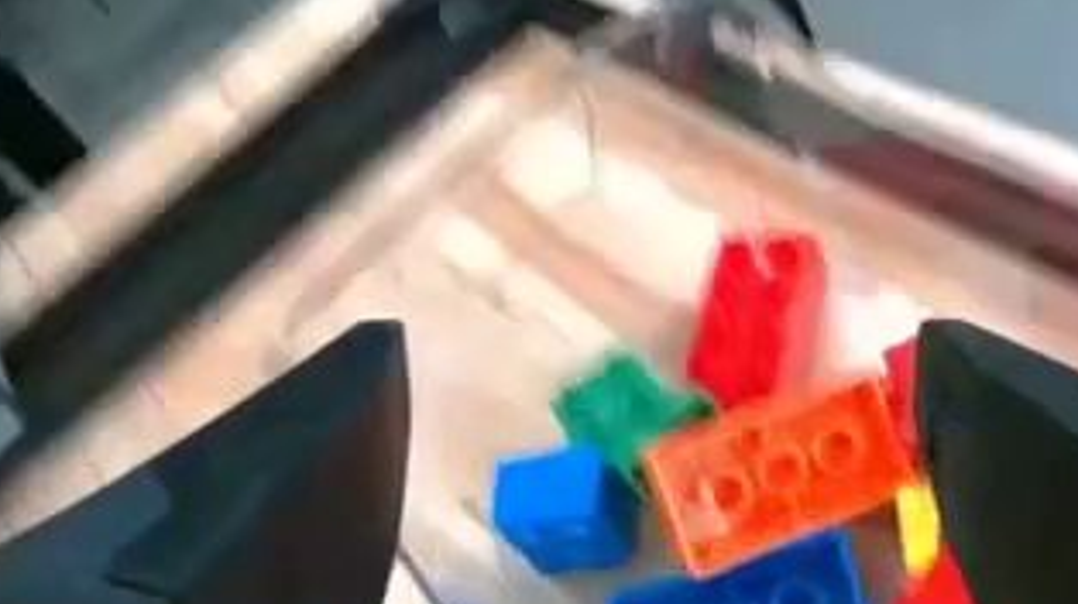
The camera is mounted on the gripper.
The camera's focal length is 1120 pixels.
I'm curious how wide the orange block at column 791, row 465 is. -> 1.3 in wide.
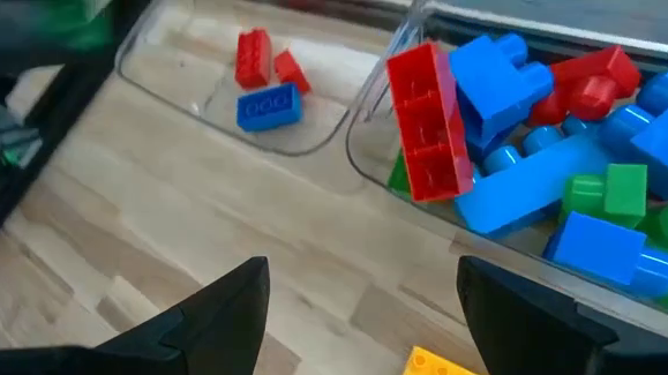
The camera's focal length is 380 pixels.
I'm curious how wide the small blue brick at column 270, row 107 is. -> 1.6 in wide.
